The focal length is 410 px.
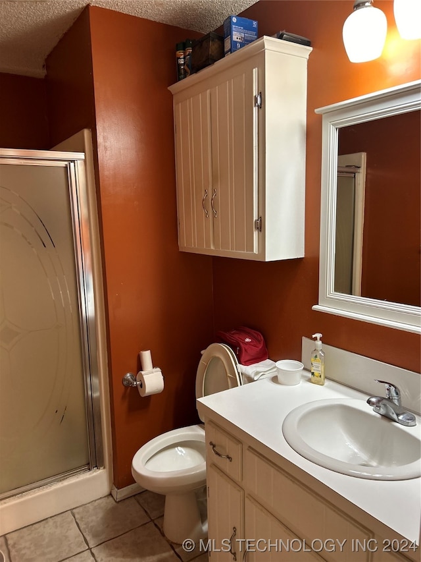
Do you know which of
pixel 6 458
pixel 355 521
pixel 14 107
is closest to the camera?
pixel 355 521

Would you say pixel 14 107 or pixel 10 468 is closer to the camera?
pixel 10 468

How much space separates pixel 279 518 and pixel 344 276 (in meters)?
0.87

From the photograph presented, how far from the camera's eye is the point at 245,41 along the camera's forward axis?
1.73m

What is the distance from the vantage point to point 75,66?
81.7 inches

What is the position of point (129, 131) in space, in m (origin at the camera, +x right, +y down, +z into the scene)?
(-0.40, -0.74, 2.03)

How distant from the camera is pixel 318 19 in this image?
1584 mm

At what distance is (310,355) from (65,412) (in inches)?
50.4

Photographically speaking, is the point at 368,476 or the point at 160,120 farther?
the point at 160,120

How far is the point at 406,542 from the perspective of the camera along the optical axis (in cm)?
88

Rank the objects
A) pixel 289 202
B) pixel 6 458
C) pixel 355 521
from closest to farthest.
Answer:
pixel 355 521 → pixel 289 202 → pixel 6 458

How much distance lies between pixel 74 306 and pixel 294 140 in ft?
4.31

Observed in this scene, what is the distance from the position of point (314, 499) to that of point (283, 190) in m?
1.10

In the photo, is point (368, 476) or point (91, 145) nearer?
point (368, 476)

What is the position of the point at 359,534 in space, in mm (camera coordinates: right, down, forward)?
(358, 609, 989)

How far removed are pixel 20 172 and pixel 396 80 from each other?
1590 millimetres

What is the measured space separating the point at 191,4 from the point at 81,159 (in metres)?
0.86

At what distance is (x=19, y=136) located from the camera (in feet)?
8.48

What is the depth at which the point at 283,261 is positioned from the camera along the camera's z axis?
1.88 meters

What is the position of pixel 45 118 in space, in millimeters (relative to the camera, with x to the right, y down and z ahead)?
(-1065, -1046, 2648)

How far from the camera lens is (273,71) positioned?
1.56 m

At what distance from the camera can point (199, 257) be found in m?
2.35

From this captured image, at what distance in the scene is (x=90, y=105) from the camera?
77.2 inches
